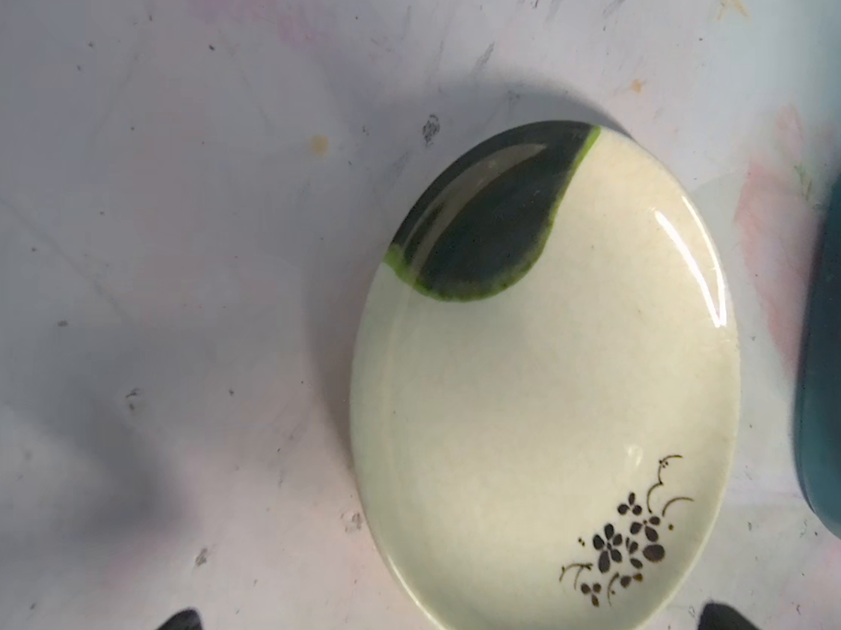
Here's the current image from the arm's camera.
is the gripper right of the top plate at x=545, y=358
no
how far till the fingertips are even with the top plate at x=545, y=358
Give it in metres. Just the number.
0.082
